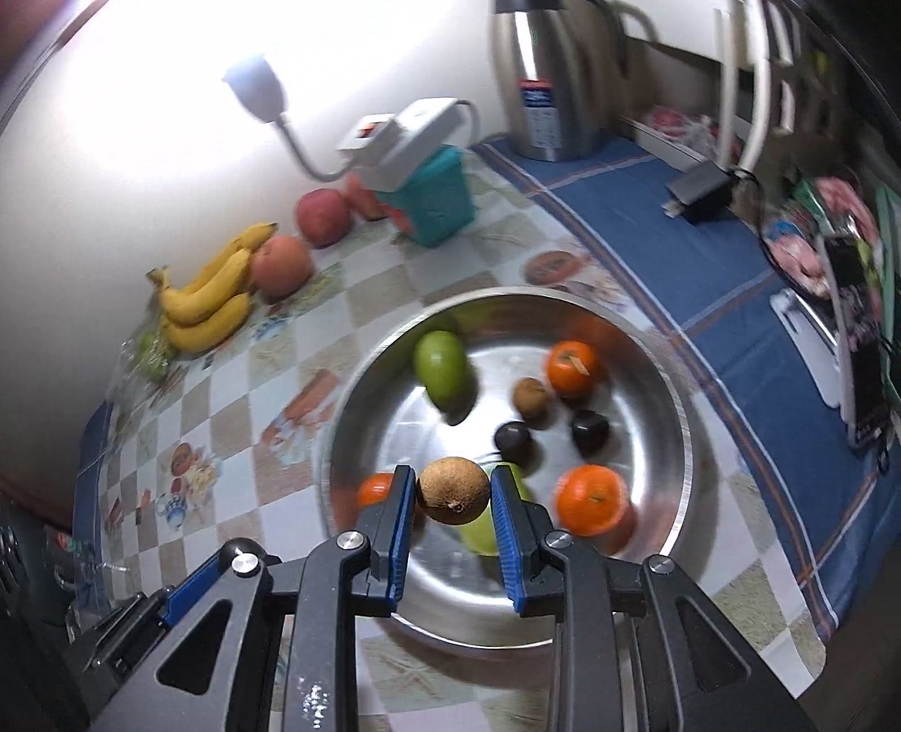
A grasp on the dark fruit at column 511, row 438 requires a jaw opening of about 2.2 cm.
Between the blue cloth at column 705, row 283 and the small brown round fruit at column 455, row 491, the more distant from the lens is the blue cloth.
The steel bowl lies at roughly 17.8 cm from the camera.
